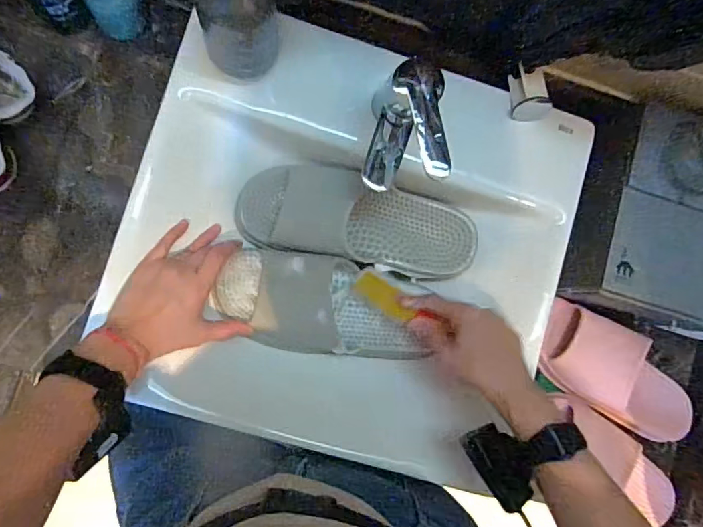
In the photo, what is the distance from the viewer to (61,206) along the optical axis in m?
0.573

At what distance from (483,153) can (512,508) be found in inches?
14.02

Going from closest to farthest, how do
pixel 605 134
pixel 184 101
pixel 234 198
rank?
pixel 184 101 < pixel 234 198 < pixel 605 134

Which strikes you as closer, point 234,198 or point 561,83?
point 234,198

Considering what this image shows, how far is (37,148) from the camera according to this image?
57.4 cm

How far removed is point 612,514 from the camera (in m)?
0.363

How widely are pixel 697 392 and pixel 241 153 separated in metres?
0.669

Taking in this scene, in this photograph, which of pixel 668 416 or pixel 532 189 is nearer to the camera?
pixel 532 189

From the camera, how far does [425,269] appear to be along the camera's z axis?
555 mm

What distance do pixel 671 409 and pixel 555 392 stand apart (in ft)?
0.542

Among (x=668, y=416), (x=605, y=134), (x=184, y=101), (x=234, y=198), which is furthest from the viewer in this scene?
(x=668, y=416)

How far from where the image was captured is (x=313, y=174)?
532 mm

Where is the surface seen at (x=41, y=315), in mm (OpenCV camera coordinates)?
(-369, 62, 559)

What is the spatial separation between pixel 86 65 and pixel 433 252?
482mm

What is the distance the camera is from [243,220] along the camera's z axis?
53.6 cm

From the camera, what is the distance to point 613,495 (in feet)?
1.217

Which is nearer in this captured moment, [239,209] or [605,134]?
[239,209]

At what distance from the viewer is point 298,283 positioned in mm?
496

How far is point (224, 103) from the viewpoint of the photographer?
19.76 inches

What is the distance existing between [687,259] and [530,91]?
0.841 feet

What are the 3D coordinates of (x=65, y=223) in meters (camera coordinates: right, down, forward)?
(-0.347, -0.048, 0.573)

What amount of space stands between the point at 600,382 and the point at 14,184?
29.57 inches

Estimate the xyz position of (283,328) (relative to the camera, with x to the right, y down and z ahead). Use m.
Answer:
(-0.069, 0.066, 0.488)
